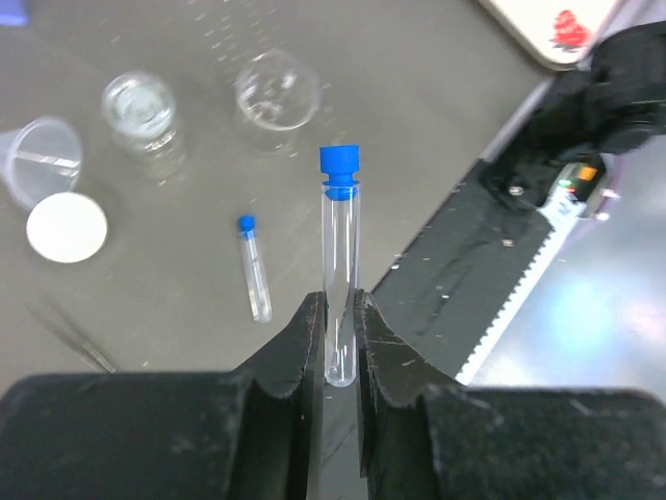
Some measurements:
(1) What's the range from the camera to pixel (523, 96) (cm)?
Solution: 44.6cm
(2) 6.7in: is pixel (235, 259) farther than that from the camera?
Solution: yep
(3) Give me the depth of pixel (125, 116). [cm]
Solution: 24.2cm
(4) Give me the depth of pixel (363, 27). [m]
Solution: 0.395m
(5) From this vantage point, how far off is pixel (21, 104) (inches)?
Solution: 11.9in
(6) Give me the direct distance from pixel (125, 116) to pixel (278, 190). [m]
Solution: 0.138m
